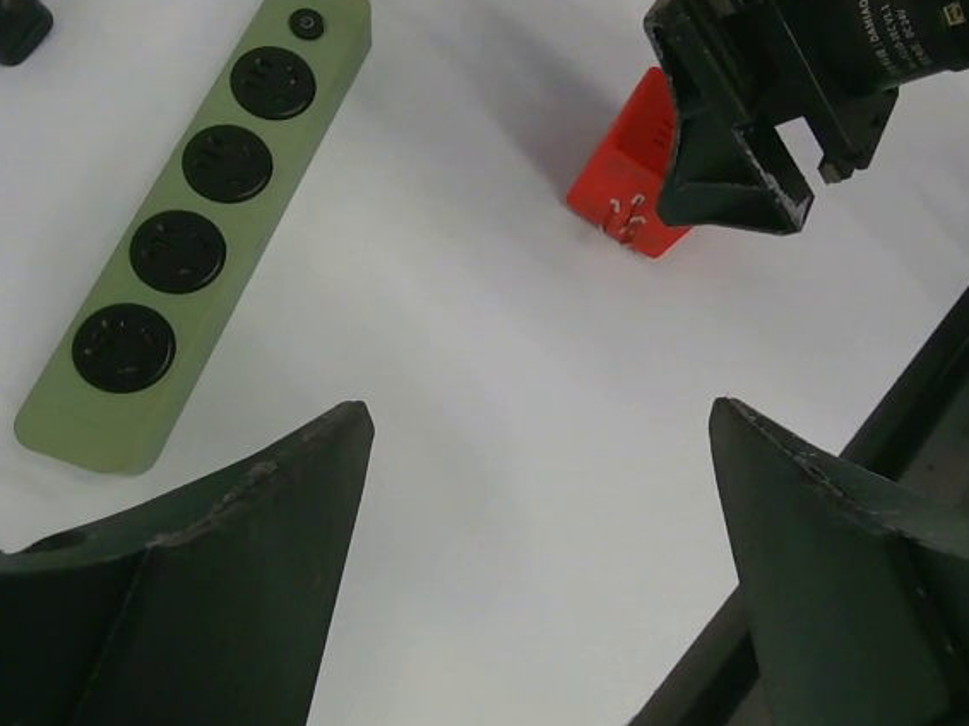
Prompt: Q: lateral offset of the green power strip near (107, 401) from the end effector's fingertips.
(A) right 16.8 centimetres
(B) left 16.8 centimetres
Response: B

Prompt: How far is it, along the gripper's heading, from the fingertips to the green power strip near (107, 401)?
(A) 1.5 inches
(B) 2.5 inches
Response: B

